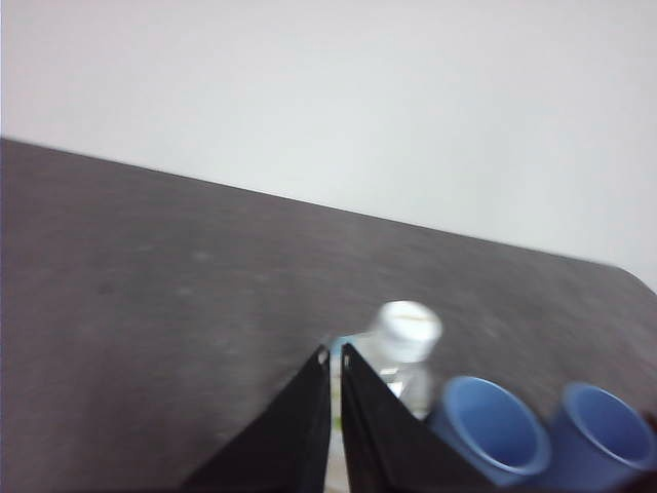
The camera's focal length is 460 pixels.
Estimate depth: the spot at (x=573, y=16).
Around 70.4 cm
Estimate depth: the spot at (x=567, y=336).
Around 73.4 cm
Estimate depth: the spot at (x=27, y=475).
Around 31.5 cm
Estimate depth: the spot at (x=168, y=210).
Around 62.9 cm
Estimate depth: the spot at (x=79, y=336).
Around 42.0 cm
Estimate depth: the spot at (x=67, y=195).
Around 57.8 cm
